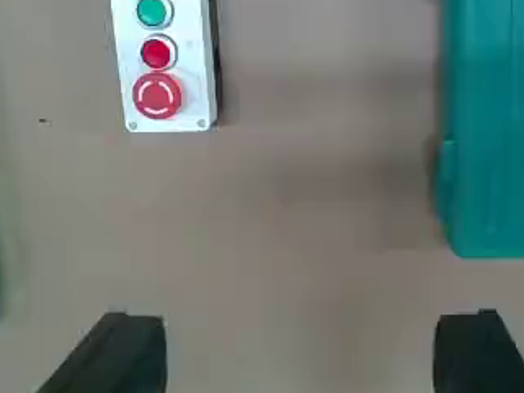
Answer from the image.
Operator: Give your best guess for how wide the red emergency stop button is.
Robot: 4.0 cm
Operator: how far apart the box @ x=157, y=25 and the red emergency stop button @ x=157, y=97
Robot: 5.7 cm
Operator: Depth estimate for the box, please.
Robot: 49.4 cm
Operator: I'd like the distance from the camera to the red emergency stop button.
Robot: 50.5 cm
